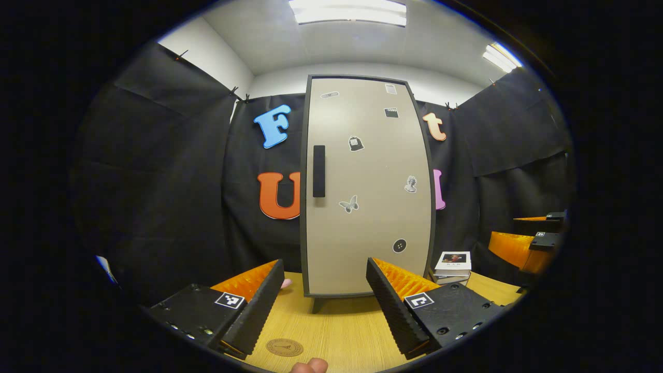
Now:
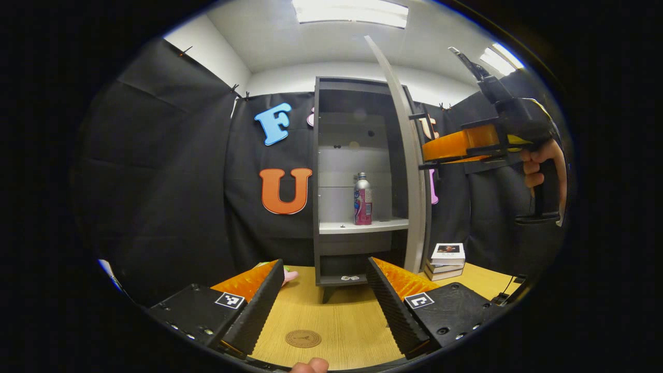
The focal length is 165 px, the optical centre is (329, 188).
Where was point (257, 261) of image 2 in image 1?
[254, 265]
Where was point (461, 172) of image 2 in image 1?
[469, 175]
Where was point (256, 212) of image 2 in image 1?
[253, 216]
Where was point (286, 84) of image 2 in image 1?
[287, 86]
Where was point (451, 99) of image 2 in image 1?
[457, 98]
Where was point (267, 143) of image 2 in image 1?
[266, 146]
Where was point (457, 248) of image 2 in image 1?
[463, 258]
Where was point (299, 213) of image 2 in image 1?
[297, 218]
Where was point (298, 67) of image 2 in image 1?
[299, 69]
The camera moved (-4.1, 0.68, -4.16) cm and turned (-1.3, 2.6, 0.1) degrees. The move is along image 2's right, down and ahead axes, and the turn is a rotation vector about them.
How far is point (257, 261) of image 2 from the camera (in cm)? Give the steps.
Match in image 1: (254, 265)
Lens distortion: too large to triangulate
Estimated depth ≈ 84.4 cm
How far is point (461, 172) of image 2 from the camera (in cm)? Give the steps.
Match in image 1: (469, 175)
Lens distortion: too large to triangulate
Estimated depth ≈ 94.6 cm
